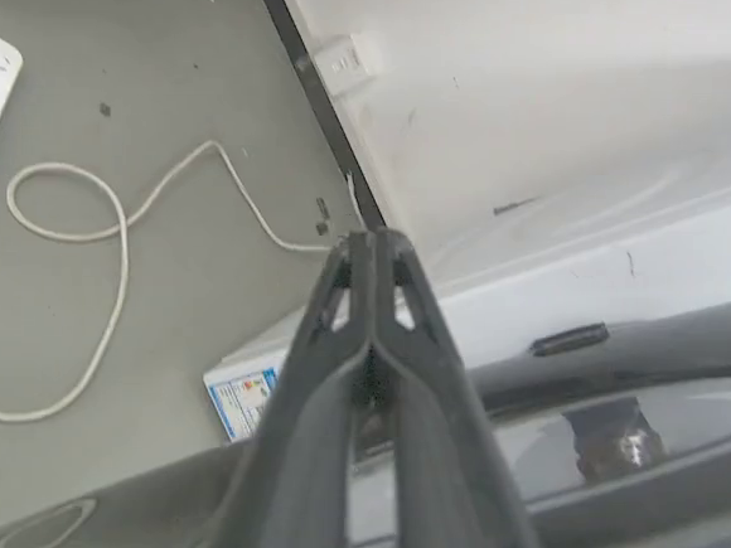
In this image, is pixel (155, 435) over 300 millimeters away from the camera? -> yep
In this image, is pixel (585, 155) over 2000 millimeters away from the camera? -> nope
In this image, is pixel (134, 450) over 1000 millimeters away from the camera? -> nope
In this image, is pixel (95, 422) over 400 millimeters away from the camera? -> yep
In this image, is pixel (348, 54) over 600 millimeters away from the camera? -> yep
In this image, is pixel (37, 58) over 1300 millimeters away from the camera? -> nope
